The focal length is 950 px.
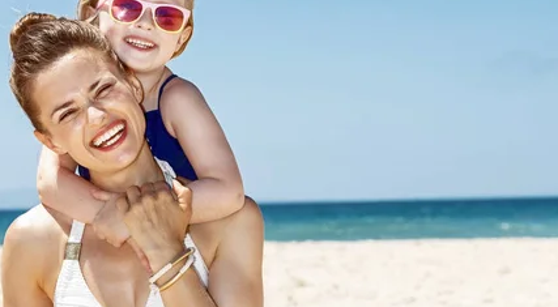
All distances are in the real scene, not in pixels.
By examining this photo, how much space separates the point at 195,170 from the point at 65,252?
1.75ft

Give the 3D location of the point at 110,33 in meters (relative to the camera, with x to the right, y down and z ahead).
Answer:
(-0.56, -0.40, 3.12)

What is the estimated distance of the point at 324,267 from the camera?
13431 millimetres

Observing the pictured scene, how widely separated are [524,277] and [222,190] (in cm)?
1010

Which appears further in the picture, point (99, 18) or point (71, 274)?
point (99, 18)

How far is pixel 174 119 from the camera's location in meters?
3.00

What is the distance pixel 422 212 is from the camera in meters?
62.3

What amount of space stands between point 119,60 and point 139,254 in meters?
0.71

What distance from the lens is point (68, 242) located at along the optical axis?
8.63 ft

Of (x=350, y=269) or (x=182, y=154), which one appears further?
(x=350, y=269)

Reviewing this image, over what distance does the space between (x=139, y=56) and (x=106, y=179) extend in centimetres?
54

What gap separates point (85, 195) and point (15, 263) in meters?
0.27

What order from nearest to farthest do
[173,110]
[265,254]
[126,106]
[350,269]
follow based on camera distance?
[126,106] < [173,110] < [350,269] < [265,254]

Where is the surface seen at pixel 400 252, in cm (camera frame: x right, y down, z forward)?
(199, 163, 1575)

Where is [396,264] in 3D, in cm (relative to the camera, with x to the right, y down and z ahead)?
(168, 159, 1374)

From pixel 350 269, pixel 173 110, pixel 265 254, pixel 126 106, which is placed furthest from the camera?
pixel 265 254

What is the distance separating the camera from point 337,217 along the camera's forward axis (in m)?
55.9

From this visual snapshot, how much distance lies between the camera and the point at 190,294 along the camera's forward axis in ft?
7.82

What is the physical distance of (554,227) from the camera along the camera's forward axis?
136 ft

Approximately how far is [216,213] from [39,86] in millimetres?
603

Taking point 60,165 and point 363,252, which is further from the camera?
point 363,252

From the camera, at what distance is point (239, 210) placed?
275cm

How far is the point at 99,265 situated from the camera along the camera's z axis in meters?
2.61
